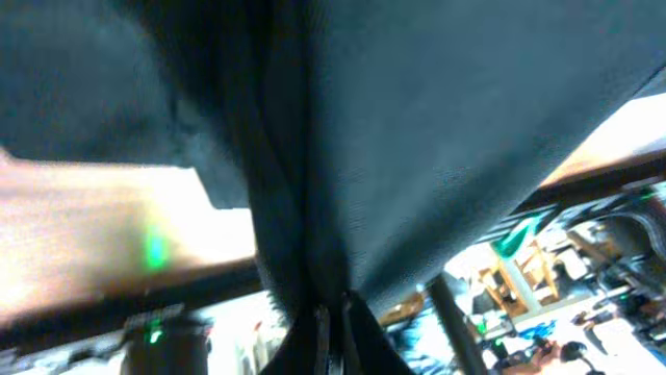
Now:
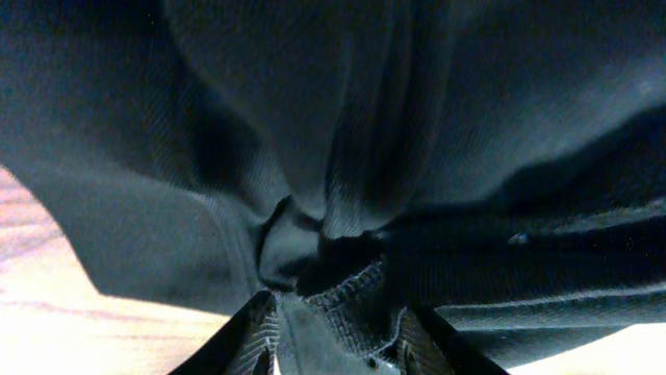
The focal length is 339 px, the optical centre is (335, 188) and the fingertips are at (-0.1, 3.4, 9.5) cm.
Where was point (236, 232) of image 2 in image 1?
[151, 85]
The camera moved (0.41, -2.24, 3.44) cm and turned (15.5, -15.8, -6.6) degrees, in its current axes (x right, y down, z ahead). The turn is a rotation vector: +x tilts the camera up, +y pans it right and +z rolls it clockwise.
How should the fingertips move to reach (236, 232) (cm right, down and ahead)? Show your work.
Match in image 1: (151, 85)
Lens distortion: small
With the camera's turn undone = (151, 85) rotated by (-15.5, 15.8, 6.6) degrees = (270, 173)
Shift in y = 173 - 232 = -59 px
Pixels from centre = 173 - 188 = -15 px
Depth = (focal length × move down - pixels from centre × move ahead) / shift = (339 × (-2.24) - (-15) × 3.44) / (-59) = (-759.36 - (-51.6)) / (-59) = -707.76 / (-59) = 12.0 cm
Right of the camera = (x - centre x) × depth / focal length = (236 - 335) × 12.0 / 339 = -3.5 cm
Down from the camera = (y - centre y) × depth / focal length = (232 - 188) × 12.0 / 339 = 1.6 cm
From the fingertips = (right, down, depth) - fingertips = (-3.5, 1.6, 12.0) - (-0.1, 3.4, 9.5) = (-3.4, -1.8, 2.5) cm
Is that point where the fingertips would close? no
